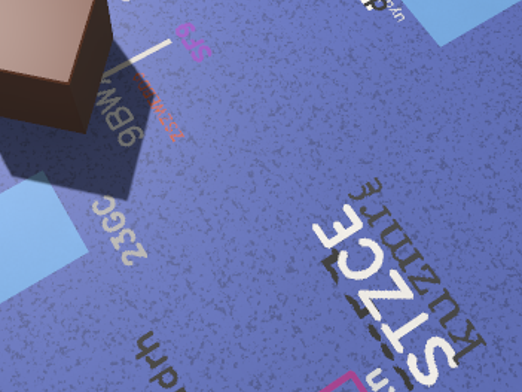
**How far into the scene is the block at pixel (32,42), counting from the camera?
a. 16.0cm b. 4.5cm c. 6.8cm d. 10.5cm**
a. 16.0cm

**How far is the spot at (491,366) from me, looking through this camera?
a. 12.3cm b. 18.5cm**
b. 18.5cm

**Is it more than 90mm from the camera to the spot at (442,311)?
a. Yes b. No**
a. Yes

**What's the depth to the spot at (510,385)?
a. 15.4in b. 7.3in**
b. 7.3in

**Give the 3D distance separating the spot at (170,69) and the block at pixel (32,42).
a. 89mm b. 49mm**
b. 49mm

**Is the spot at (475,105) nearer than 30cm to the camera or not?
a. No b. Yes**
b. Yes

